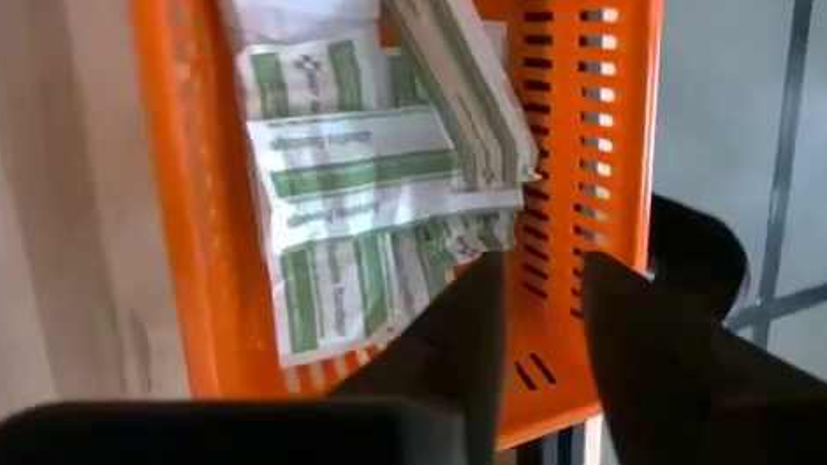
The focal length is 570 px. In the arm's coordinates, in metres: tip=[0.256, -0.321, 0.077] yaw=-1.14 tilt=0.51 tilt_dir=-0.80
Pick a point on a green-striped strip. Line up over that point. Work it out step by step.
Green-striped strip: pixel (442, 53)
Going straight down, the gripper lands at: (423, 194)
Offset right in the picture ≈ 0.001 m
Offset up in the picture ≈ 0.041 m
Picture right, in the arm's axes = (cos(yaw), sin(yaw)) = (cos(-1.14), sin(-1.14)) = (0.418, -0.909)
Picture up, in the arm's axes = (-sin(yaw), cos(yaw)) = (0.909, 0.418)
Move = offset right * picture right + offset up * picture up = 0.001 * (0.418, -0.909) + 0.041 * (0.909, 0.418) = (0.038, 0.016) m
New position = tip + move = (0.256, -0.321) + (0.038, 0.016) = (0.294, -0.305) m
Length of the move = sqrt(0.038^2 + 0.016^2) = 0.041 m
Lined up to begin with (within 0.02 m)? 0.041 >= 0.02, so no
